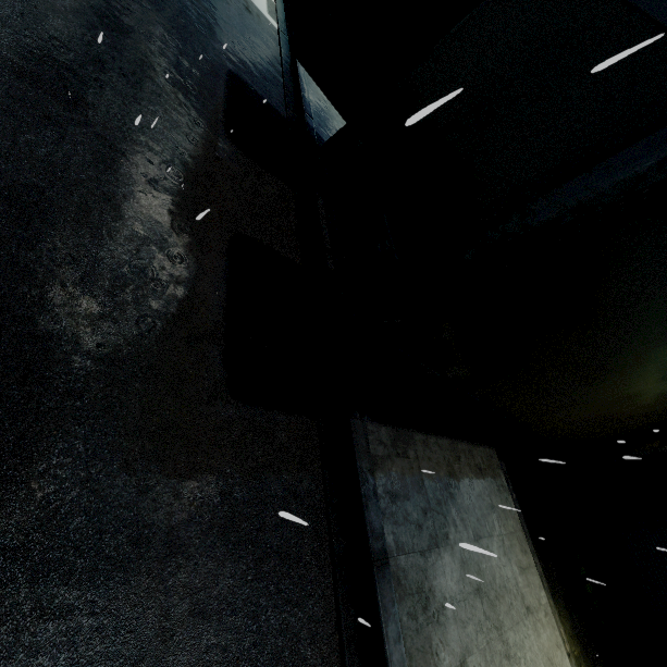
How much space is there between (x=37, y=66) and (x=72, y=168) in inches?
56.9

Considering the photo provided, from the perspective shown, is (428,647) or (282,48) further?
(282,48)

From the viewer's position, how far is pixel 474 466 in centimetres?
721

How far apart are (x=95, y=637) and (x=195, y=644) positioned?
0.76 m

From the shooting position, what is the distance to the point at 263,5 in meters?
11.8

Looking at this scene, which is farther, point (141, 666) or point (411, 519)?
point (411, 519)

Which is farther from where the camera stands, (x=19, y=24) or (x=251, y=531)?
(x=19, y=24)

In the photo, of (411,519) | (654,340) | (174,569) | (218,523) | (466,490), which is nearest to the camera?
(174,569)

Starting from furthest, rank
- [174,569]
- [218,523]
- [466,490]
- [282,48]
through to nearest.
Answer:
1. [282,48]
2. [466,490]
3. [218,523]
4. [174,569]

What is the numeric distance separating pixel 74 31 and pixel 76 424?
5.43 meters

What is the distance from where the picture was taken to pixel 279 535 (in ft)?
11.9

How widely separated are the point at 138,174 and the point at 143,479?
12.1ft

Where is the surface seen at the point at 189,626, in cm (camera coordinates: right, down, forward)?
(-114, 233, 273)

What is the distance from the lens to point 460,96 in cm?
306

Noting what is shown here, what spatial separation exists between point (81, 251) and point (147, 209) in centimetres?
113

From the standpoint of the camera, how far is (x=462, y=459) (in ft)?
22.8

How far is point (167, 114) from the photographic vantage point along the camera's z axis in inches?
214

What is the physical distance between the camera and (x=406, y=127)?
3.38 m

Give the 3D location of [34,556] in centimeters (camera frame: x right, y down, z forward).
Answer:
(-199, 149, 229)

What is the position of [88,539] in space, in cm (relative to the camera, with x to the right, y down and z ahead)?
(-180, 151, 253)

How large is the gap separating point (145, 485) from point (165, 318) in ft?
5.64

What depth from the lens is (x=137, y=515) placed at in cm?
281

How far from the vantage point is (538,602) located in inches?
258
